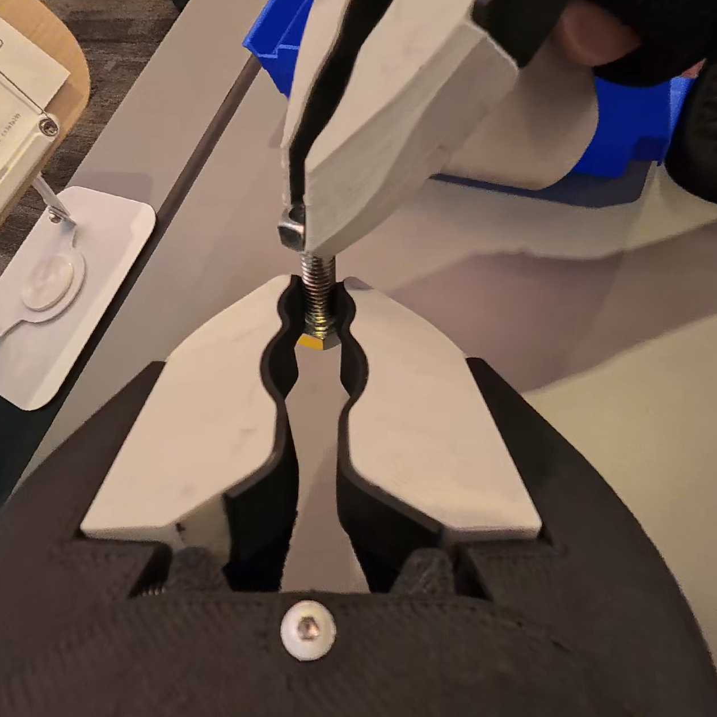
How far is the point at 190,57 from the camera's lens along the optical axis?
1.636ft

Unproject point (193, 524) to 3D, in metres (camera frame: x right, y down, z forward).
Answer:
(-0.024, 0.023, 0.066)

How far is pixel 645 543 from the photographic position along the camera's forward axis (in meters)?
0.069

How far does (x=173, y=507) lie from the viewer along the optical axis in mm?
67

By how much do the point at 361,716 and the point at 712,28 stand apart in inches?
4.41

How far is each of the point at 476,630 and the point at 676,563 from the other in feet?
0.861

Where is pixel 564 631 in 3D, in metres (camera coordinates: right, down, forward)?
(0.023, 0.031, 0.059)

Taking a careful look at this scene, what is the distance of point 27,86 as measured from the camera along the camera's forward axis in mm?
286

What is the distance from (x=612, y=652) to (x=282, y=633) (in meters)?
0.037

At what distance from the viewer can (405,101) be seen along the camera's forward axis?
75 millimetres

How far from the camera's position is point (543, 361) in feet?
0.996

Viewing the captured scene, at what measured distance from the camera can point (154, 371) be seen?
90 millimetres

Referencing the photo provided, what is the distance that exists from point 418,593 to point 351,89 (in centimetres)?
8.5

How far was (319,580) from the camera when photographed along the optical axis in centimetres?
29.9

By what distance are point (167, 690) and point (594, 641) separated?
47 millimetres

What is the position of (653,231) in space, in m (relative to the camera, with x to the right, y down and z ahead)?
(0.191, -0.086, 0.309)

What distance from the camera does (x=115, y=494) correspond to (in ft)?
0.223
